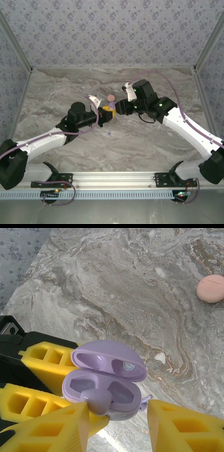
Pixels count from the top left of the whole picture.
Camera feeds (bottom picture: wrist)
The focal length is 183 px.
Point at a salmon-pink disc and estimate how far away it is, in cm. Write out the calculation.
Pixel: (212, 288)
Edge pixels: (212, 274), (212, 302)
Apparent span = 302 - 274 = 28 px
True span ≈ 4.8 cm
Distance = focal length * true span / apparent span = 183 * 4.8 / 28 = 31.4 cm
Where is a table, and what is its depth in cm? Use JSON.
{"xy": [162, 284], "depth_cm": 36.6}
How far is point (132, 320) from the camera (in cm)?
37.1
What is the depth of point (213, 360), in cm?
28.8
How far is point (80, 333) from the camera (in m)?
0.419
